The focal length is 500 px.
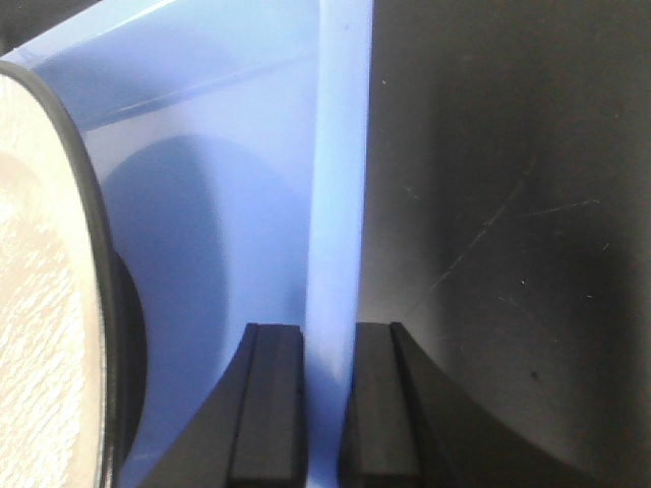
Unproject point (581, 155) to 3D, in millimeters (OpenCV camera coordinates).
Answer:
(145, -41, 286)

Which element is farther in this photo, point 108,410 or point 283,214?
point 283,214

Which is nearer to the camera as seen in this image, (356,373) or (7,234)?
(356,373)

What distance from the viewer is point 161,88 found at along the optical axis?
0.203 m

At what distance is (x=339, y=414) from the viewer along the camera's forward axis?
0.091 m

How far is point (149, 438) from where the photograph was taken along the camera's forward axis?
0.180m

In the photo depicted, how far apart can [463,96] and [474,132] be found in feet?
0.081

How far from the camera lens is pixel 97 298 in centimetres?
11.1

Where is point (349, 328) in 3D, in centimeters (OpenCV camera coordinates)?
(0.5, 2.0, 9.6)

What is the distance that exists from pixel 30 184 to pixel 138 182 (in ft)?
0.183

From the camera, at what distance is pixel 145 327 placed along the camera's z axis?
20.3 cm

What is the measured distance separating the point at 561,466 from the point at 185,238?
0.167 m

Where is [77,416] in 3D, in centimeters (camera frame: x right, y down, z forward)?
(-7.4, 5.7, 15.1)

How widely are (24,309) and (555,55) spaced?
11.55 inches

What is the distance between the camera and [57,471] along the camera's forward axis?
15.4cm

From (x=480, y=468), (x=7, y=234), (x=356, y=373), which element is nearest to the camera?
(x=480, y=468)

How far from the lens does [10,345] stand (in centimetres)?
18.3

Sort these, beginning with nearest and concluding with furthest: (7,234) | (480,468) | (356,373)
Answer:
(480,468) → (356,373) → (7,234)

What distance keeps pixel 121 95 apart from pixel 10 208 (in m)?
0.062

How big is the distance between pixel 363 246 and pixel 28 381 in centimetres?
20.1

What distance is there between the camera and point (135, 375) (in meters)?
0.191

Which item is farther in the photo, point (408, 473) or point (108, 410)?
point (108, 410)

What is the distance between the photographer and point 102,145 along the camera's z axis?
0.748 feet
